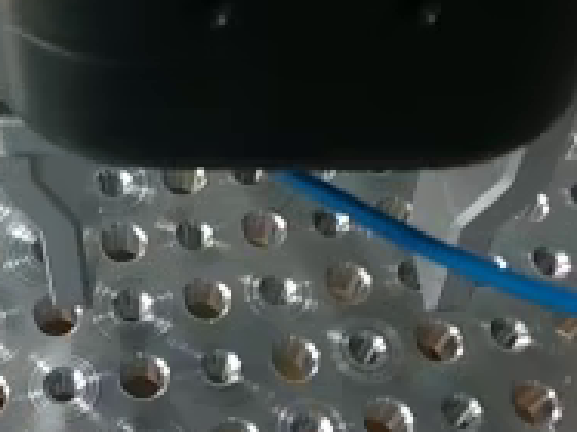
Q1. Is point x=556, y=427 at less than 80 millimeters from the camera? (yes/no)
A1. No

Q2. Of point x=257, y=257 and point x=476, y=217, which sits deeper in the scene?
A2. Point x=257, y=257

Q3. How long would a straight line from point x=513, y=381 to point x=556, y=427 be (millimeters)?
A3. Approx. 11 millimeters

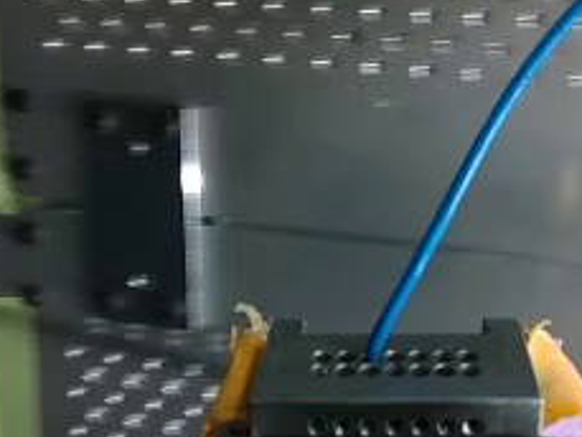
Q4. Is point x=176, y=186 at less than 200 millimeters from the camera? (yes/no)
A4. No

Q5. How long would a straight line from point x=468, y=82 to point x=326, y=158 be (millimeters)?
A5. Approx. 65 millimeters

